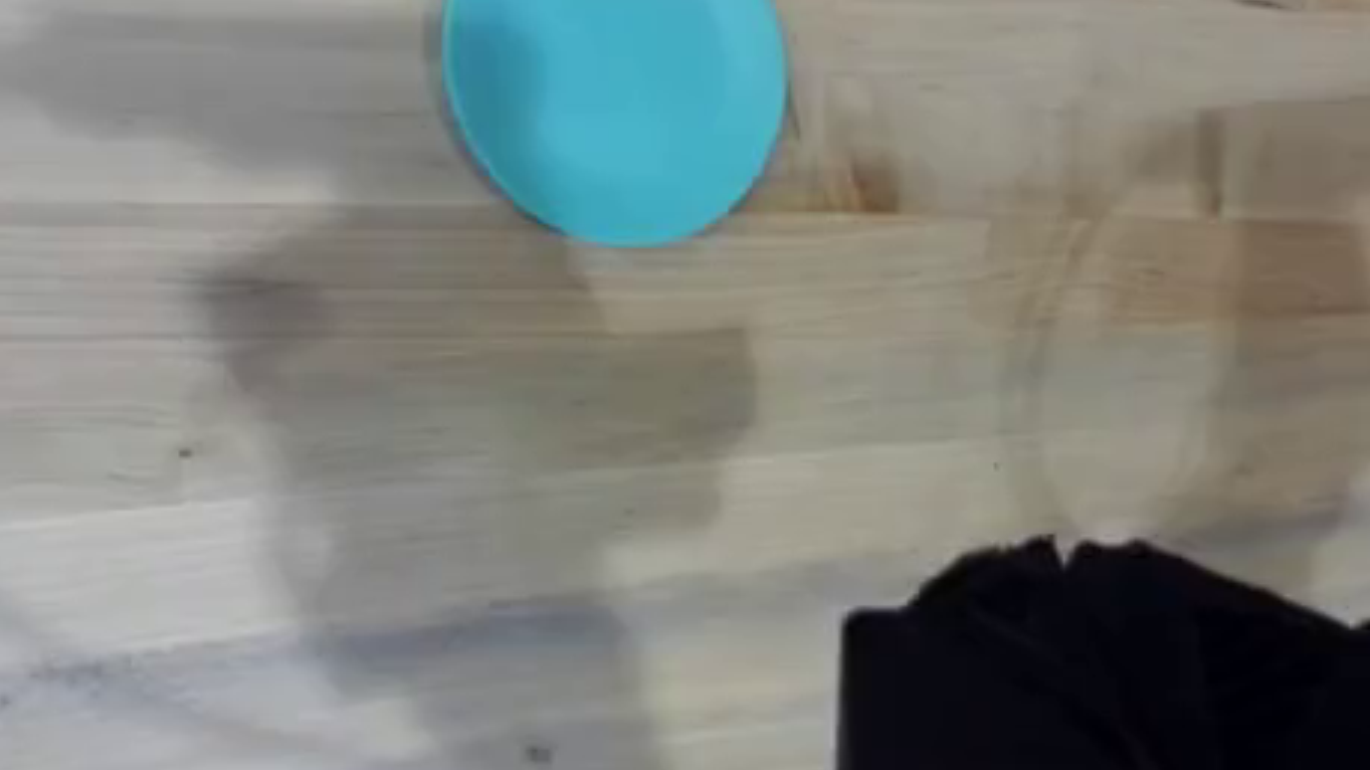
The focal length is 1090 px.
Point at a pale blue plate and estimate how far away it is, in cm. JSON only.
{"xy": [616, 43], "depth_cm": 36.2}
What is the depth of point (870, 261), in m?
0.421
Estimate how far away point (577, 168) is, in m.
0.365
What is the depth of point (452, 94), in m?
0.341
